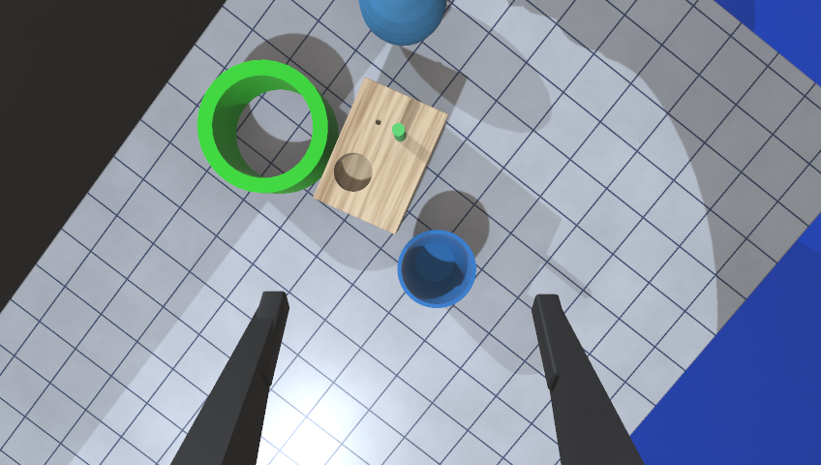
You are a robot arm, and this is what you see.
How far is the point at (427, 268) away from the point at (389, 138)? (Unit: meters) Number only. 0.120
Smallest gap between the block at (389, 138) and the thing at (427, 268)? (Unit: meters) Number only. 0.011
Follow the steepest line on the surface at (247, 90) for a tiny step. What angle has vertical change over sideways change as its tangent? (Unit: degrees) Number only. 90
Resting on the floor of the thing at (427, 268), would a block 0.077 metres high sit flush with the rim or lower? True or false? False.
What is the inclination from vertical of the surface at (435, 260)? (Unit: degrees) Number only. 90
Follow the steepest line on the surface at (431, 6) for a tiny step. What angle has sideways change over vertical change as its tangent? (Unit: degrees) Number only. 39
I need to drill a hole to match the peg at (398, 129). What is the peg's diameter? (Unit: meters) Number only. 0.009
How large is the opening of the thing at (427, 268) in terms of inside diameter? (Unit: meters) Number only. 0.054
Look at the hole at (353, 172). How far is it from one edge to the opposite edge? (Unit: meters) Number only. 0.028
